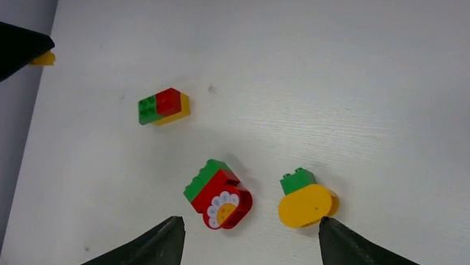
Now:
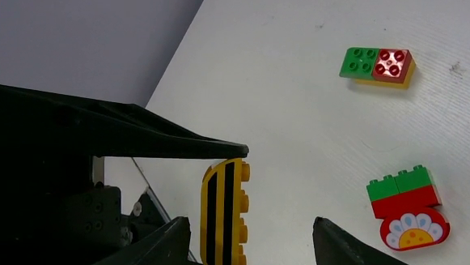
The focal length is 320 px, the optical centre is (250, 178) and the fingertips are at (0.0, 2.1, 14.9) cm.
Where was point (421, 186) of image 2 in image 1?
[214, 173]
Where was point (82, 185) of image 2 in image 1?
out of view
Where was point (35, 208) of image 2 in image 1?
out of view
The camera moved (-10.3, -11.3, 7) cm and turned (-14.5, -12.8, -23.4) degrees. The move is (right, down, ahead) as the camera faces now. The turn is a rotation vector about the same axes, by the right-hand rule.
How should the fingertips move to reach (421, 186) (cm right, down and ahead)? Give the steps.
In image 1: (214, 173)
Lens distortion: small
Without the rotation = (214, 173) rotated by (14.5, 12.8, 23.4) degrees = (306, 92)
Shift in x = 306 − 421 = -115 px
Pixels from centre = 306 − 250 = 56 px
Depth = (focal length × move right − pixels from centre × move ahead) ÷ shift = (320 × (-10.3) − 56 × 7) ÷ (-115) = (-3296 − 392) ÷ (-115) = -3688 ÷ (-115) = 32.1 cm
Right of the camera = (x − centre x) × depth ÷ focal length = (421 − 250) × 32.1 ÷ 320 = 17.2 cm
Down from the camera = (y − centre y) × depth ÷ focal length = (186 − 178) × 32.1 ÷ 320 = 0.8 cm
From the fingertips = (right, down, depth) − fingertips = (17.2, 0.8, 32.1) − (0.0, 2.1, 14.9) = (17.2, -1.3, 17.2) cm
Would closing now pinch that exact spot? no
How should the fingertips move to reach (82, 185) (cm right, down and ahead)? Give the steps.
In image 1: out of view, so can't triangulate
Depth by eye ≈ 17.4 cm
Right of the camera = (x − centre x) × depth ÷ focal length = (82 − 250) × 17.4 ÷ 320 = -9.1 cm
Down from the camera = (y − centre y) × depth ÷ focal length = (185 − 178) × 17.4 ÷ 320 = 0.4 cm
From the fingertips = (right, down, depth) − fingertips = (-9.1, 0.4, 17.4) − (0.0, 2.1, 14.9) = (-9.1, -1.7, 2.5) cm
Would closing now pinch that exact spot? no
